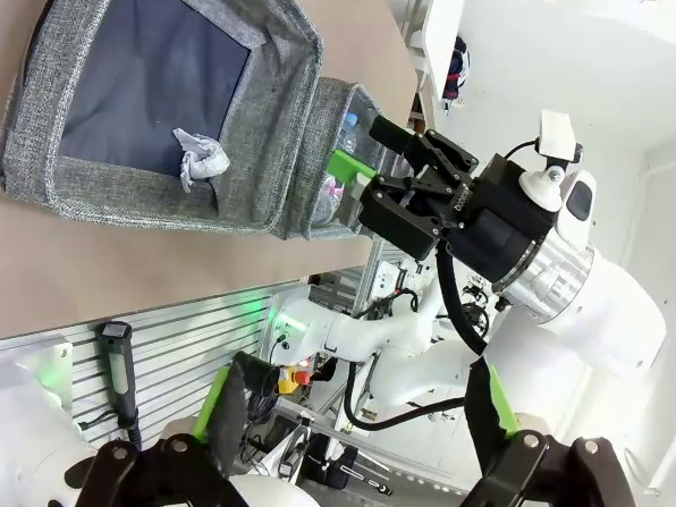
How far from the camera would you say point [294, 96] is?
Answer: approx. 17in
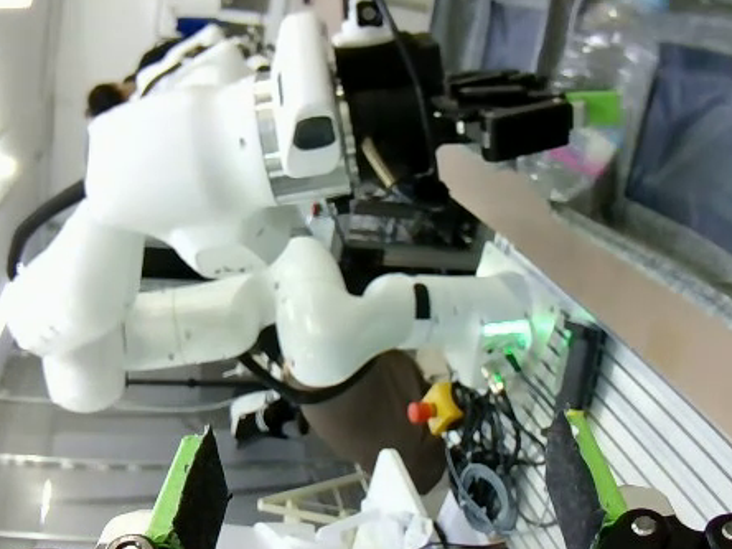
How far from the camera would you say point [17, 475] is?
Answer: approx. 126in
